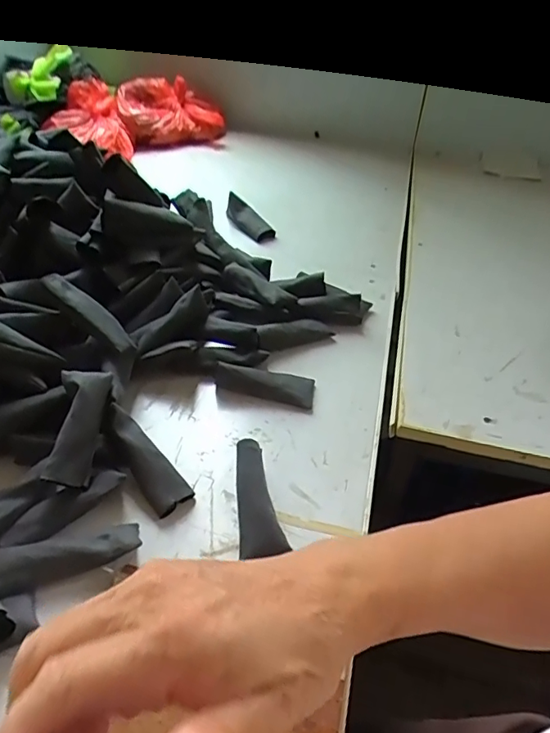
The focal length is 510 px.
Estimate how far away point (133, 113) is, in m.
0.983
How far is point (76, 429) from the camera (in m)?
0.421
